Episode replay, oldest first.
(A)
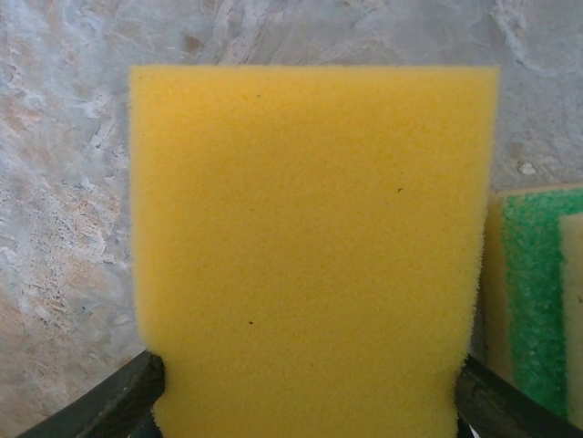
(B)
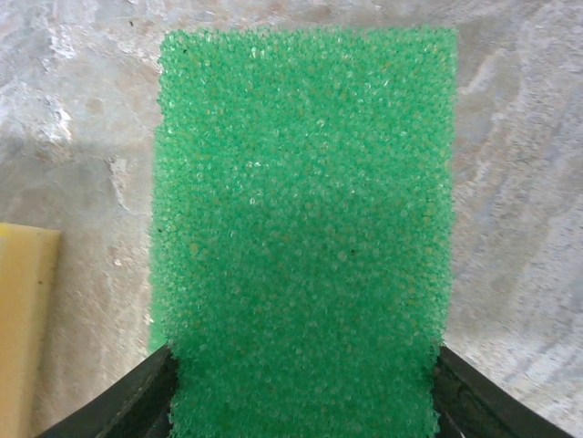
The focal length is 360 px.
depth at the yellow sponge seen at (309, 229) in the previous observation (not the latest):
7.0 cm.
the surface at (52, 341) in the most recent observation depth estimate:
15.9 cm.
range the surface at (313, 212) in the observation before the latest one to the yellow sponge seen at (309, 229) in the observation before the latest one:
0.3 cm.
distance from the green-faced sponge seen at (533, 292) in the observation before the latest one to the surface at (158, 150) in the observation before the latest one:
8.2 cm.
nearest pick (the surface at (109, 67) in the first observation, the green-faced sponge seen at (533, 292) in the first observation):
The green-faced sponge seen at (533, 292) in the first observation.
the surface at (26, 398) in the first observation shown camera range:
11.1 cm.
